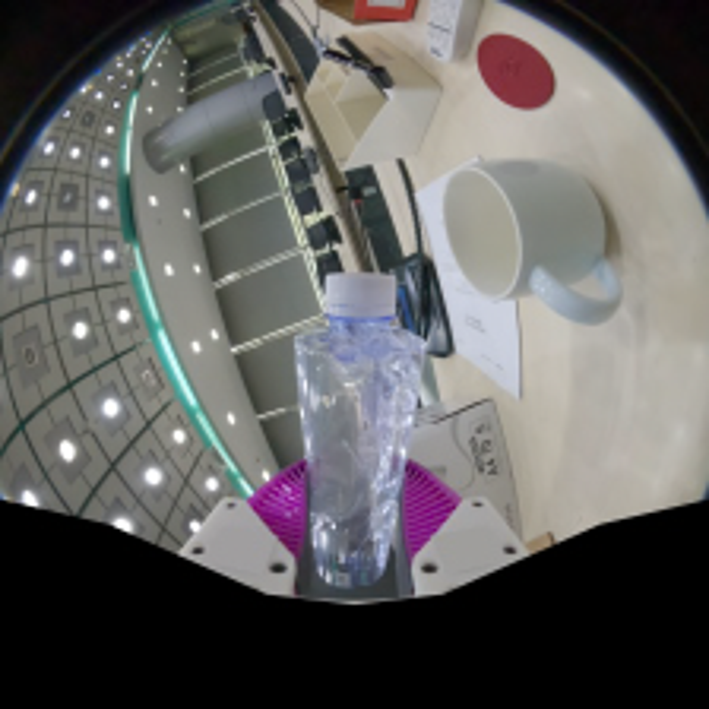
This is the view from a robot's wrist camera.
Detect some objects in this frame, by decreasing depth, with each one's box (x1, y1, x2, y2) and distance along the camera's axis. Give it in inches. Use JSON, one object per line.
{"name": "gray cardboard box", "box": [408, 399, 522, 538], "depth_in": 15.1}
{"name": "white paper sheet", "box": [418, 171, 522, 399], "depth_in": 14.1}
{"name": "white mug", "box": [443, 161, 624, 326], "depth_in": 3.9}

